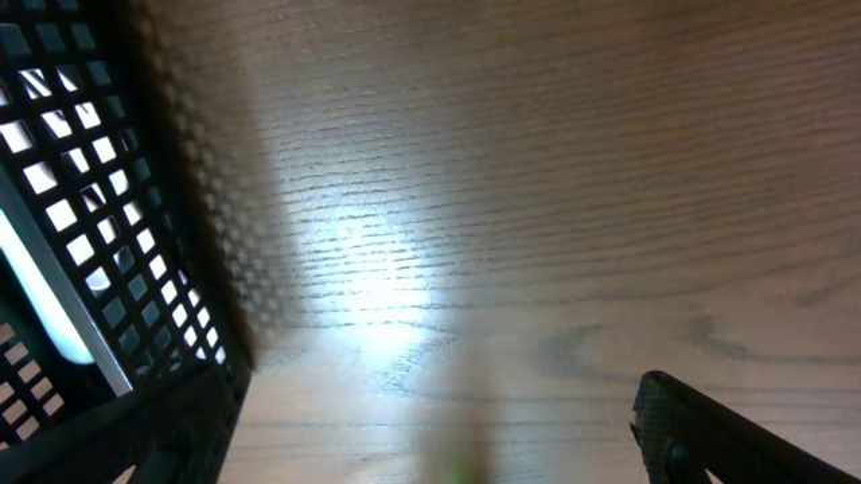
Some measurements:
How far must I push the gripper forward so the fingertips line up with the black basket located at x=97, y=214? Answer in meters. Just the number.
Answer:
0.068
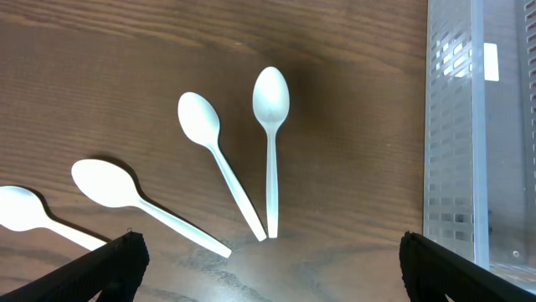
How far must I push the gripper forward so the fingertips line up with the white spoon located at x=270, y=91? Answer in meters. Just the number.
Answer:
0.205
